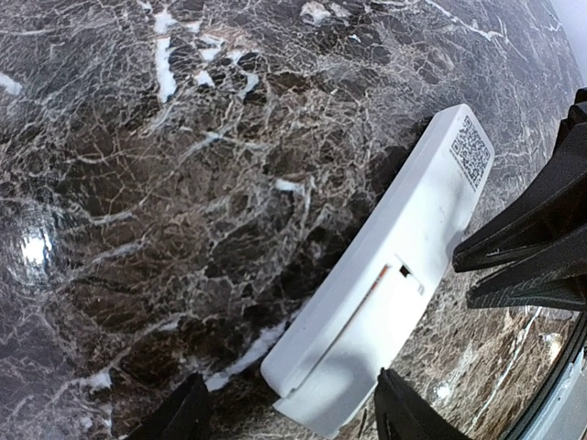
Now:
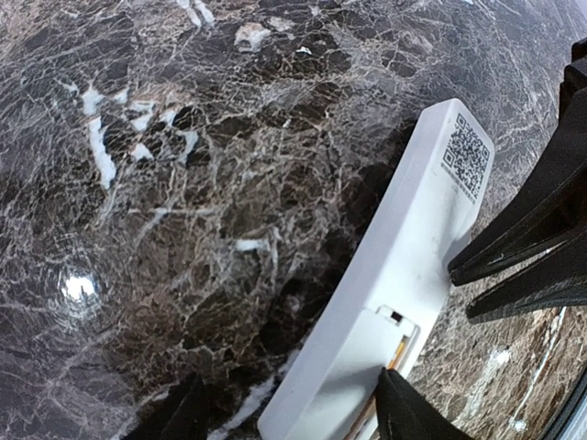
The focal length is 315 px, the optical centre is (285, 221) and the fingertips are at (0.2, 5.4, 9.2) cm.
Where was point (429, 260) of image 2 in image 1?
[436, 227]
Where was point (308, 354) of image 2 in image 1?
[322, 294]
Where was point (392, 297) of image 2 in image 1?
[403, 249]
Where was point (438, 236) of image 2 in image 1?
[445, 207]
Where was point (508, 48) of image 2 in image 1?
[513, 85]
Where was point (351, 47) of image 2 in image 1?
[392, 46]
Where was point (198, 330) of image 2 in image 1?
[223, 259]
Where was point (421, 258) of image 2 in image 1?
[430, 222]
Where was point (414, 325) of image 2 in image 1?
[419, 284]
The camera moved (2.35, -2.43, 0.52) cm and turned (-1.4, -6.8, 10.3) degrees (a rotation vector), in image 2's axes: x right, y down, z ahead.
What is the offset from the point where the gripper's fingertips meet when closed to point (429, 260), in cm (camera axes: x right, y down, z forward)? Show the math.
Same point in image 1: (436, 227)
Lens distortion: large, but it mostly cancels out here
Corrected for the turn = (436, 227) rotated by (1.4, 6.8, -10.3) degrees = (483, 187)
Parallax in y = 187 − 260 = -73 px
Pixels from centre = 187 − 221 = -34 px
Depth = (focal length × move down − pixels from centre × move ahead) ÷ parallax = (315 × (-2.43) − (-34) × 0.52) ÷ (-73) = (-765.45 − (-17.68)) ÷ (-73) = -747.77 ÷ (-73) = 10.2 cm
Right of the camera ≈ 5.0 cm
Down from the camera ≈ 1.4 cm
Offset = (right, down, depth) − fingertips = (5.0, 1.4, 10.2) − (0.2, 5.4, 9.2) = (4.8, -4.0, 1.0) cm
Between the fingers? no
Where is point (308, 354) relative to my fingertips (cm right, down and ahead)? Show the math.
Same point in image 1: (322, 294)
Lens distortion: small
Corrected for the turn = (322, 294) rotated by (1.4, 6.8, -10.3) degrees = (372, 276)
Parallax in y = 276 − 354 = -78 px
Pixels from centre = 276 − 221 = 55 px
Depth = (focal length × move down − pixels from centre × move ahead) ÷ parallax = (315 × (-2.43) − 55 × 0.52) ÷ (-78) = (-765.45 − 28.6) ÷ (-78) = -794.05 ÷ (-78) = 10.2 cm
Right of the camera ≈ 0.8 cm
Down from the camera ≈ 4.6 cm
Offset = (right, down, depth) − fingertips = (0.8, 4.6, 10.2) − (0.2, 5.4, 9.2) = (0.6, -0.8, 1.0) cm
Between the fingers? maybe
